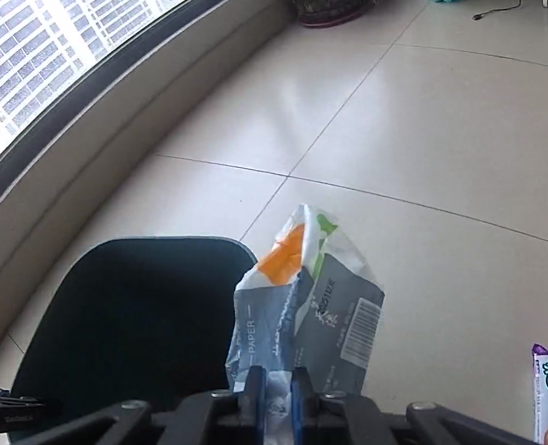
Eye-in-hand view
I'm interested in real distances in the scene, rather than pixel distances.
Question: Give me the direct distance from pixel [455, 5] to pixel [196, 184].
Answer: 41 inches

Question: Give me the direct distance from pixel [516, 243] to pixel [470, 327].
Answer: 6 inches

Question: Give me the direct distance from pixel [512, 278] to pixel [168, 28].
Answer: 43 inches

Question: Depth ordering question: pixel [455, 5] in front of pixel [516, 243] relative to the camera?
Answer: No

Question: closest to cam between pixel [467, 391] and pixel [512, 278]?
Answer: Pixel [467, 391]

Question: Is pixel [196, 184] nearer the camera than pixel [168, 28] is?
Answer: Yes

